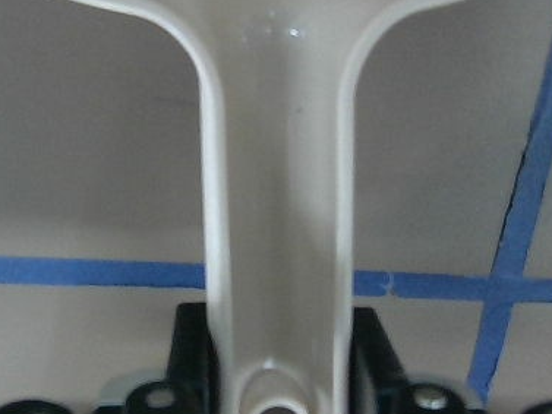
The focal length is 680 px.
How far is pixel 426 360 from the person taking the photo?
0.774 feet

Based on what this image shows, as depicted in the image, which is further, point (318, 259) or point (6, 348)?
point (6, 348)

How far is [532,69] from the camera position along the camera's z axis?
20.9 cm

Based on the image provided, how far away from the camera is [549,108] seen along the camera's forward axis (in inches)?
8.41

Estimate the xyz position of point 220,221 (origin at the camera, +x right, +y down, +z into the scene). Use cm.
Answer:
(-1.2, 0.3, 14.0)

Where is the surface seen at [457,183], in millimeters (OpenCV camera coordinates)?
(57, -7, 218)

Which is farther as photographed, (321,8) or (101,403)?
(321,8)

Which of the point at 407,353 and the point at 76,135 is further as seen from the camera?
the point at 407,353

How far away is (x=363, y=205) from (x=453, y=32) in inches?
2.28

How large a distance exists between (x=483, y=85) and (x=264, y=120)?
94 millimetres

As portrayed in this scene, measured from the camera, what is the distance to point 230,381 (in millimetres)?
141

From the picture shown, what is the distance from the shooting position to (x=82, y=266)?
0.702 feet

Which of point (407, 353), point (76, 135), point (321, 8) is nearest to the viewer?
point (321, 8)

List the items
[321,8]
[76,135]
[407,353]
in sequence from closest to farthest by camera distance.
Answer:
[321,8], [76,135], [407,353]

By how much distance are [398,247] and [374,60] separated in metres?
0.061

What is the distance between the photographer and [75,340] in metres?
0.222

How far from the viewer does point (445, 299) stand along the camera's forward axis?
23.0cm

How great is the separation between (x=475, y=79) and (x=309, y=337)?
10.4 centimetres

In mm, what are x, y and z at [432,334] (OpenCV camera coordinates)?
(52, 43, 233)

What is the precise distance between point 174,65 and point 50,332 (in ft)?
0.321

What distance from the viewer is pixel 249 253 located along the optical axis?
0.144 meters

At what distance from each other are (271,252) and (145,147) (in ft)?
0.247

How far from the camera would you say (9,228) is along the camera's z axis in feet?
0.681
